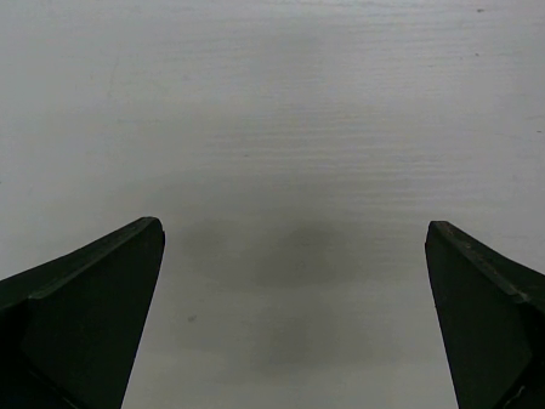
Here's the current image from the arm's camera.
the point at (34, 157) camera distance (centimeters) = 25
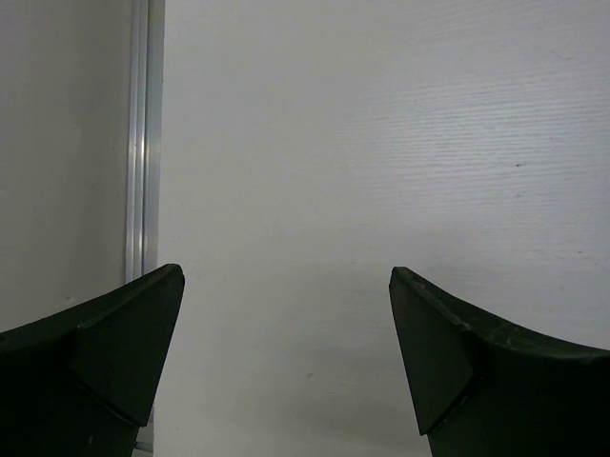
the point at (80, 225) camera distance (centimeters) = 38
